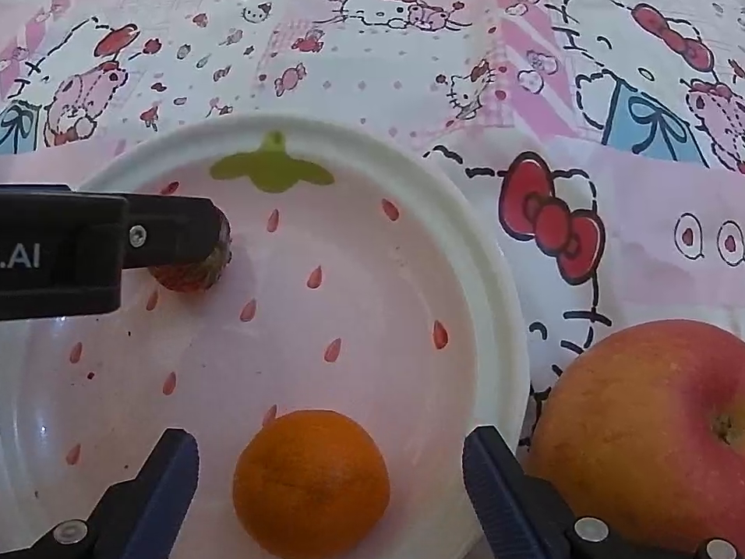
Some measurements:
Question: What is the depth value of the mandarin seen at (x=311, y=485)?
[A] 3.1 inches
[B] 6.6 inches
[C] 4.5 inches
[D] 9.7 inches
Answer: C

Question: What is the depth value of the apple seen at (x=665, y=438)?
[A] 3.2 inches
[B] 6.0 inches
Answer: A

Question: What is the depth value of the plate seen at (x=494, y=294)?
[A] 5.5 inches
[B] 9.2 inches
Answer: A

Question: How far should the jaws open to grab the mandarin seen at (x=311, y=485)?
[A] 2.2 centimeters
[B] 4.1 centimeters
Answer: B

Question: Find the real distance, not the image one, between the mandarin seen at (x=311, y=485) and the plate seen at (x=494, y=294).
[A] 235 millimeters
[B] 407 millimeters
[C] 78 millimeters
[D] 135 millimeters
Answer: C

